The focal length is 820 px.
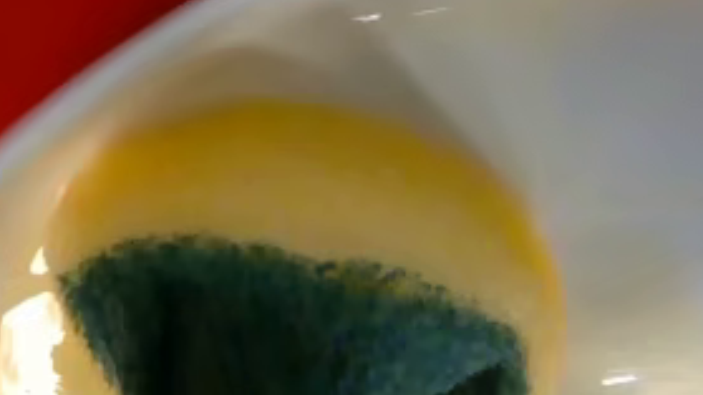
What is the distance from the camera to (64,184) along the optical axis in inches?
3.39

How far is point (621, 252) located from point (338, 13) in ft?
0.16

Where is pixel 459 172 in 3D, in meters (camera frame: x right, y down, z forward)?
(0.012, -0.003, 0.096)

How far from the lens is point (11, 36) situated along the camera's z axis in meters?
0.08

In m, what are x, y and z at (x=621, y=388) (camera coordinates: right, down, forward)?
(0.035, 0.025, 0.116)

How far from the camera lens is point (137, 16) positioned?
0.08 m

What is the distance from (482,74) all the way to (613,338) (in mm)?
42

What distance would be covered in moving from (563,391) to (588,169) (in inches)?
1.27

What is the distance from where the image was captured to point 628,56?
0.10 m

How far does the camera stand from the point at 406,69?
89 mm

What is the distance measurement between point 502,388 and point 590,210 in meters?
0.03

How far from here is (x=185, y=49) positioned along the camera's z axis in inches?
3.26

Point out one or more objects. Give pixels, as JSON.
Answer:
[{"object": "green sponge", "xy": [285, 353]}]

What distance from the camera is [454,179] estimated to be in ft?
0.31

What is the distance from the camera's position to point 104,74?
82 mm
